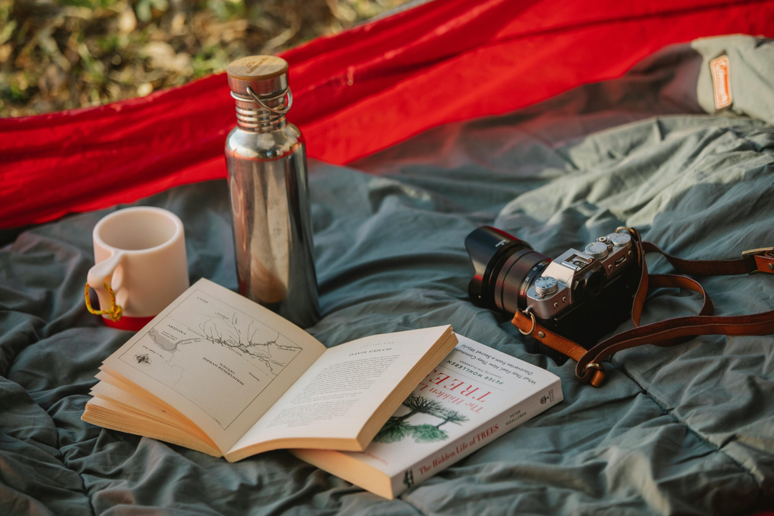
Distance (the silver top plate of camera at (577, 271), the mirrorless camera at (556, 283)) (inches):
0.7
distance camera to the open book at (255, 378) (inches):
31.8
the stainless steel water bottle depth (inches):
33.3
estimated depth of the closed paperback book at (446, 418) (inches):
29.5
